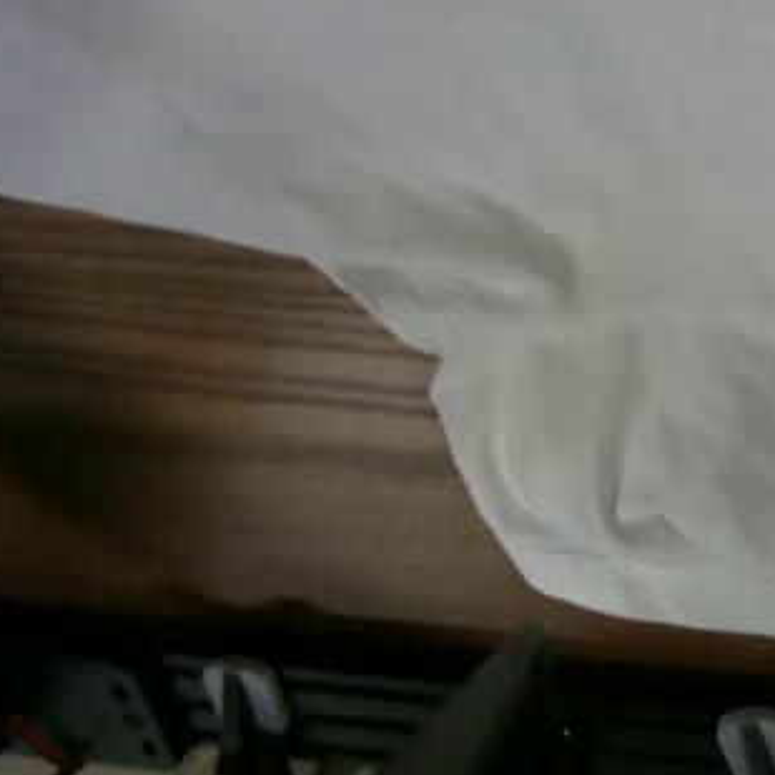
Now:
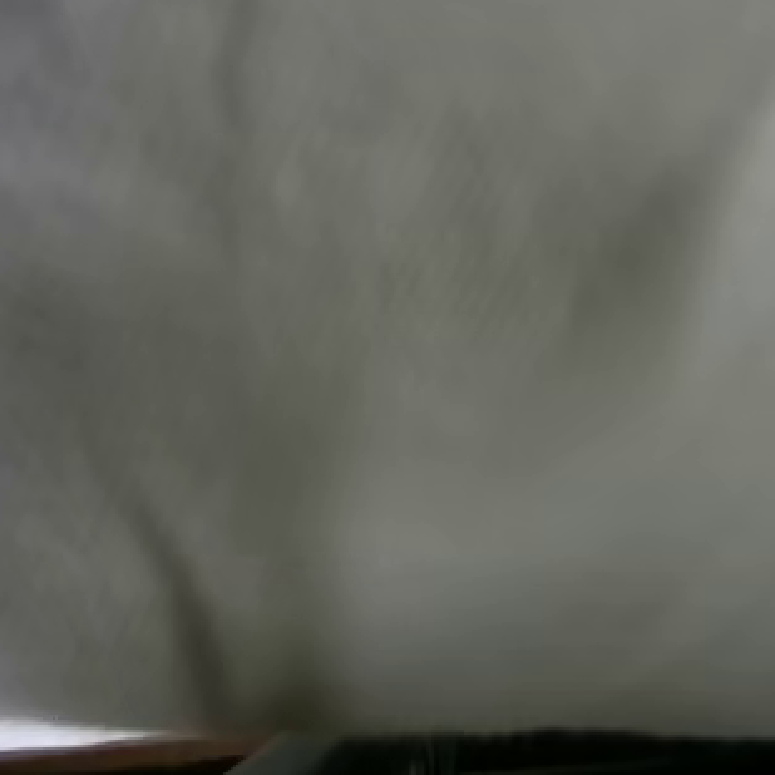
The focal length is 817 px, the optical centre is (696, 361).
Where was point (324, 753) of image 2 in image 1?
on the gripper
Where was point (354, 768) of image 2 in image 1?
on the gripper
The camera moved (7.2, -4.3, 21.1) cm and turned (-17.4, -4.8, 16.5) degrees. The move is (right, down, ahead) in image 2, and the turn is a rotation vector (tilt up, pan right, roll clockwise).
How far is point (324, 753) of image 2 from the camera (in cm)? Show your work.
Match in image 1: it moves with the camera, so can't triangulate
Estimated depth ≈ 6.6 cm
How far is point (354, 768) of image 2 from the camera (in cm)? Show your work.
Match in image 1: it moves with the camera, so can't triangulate
Estimated depth ≈ 6.8 cm
